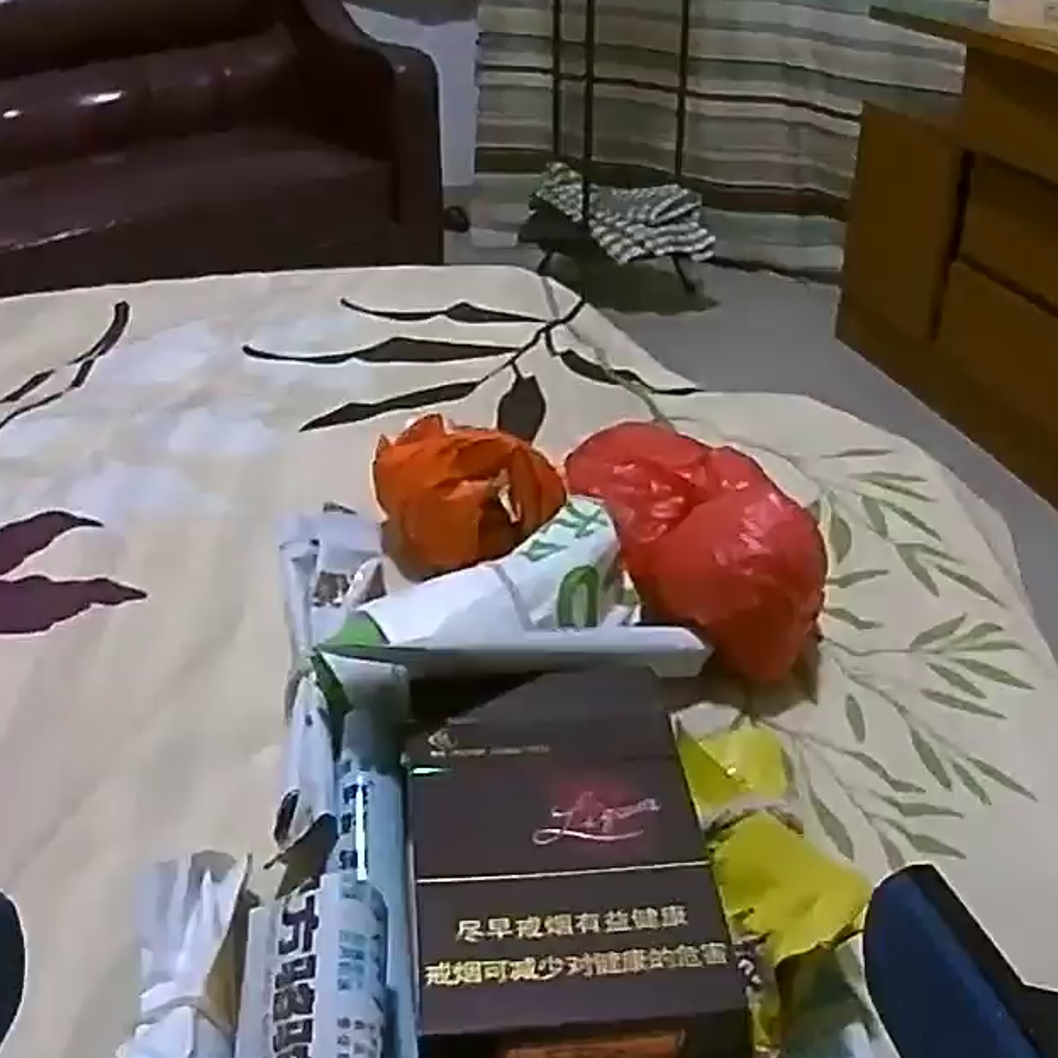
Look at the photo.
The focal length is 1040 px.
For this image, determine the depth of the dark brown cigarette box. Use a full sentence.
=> The camera is separated from the dark brown cigarette box by 17.3 cm.
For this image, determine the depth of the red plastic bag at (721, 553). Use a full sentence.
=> The camera is separated from the red plastic bag at (721, 553) by 24.0 cm.
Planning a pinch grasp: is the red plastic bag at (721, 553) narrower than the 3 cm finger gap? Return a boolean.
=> False
